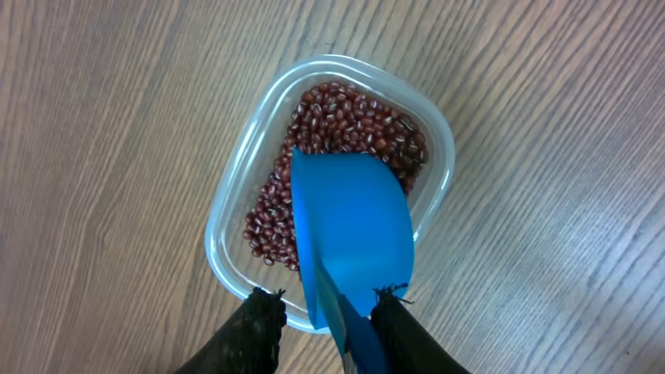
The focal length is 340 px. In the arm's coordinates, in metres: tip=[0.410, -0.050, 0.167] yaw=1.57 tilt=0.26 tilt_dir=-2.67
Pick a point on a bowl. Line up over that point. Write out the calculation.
Bowl: pixel (368, 79)
Going straight down, the gripper lands at: (357, 186)
Error right in the picture ≈ 0.008 m
Error up in the picture ≈ 0.072 m
Picture right, in the arm's axes = (cos(yaw), sin(yaw)) = (cos(1.57), sin(1.57)) = (0.001, 1.000)
Picture up, in the arm's axes = (-sin(yaw), cos(yaw)) = (-1.000, 0.001)
Move = error right · picture right + error up · picture up = 0.008 · (0.001, 1.000) + 0.072 · (-1.000, 0.001) = (-0.072, 0.008) m
Goal = tip + move = (0.410, -0.050) + (-0.072, 0.008) = (0.338, -0.042) m
Distance to move = √((-0.072)² + 0.008²) = 0.072 m
Lined up already (within 0.02 m)? 0.072 ≥ 0.02, so no
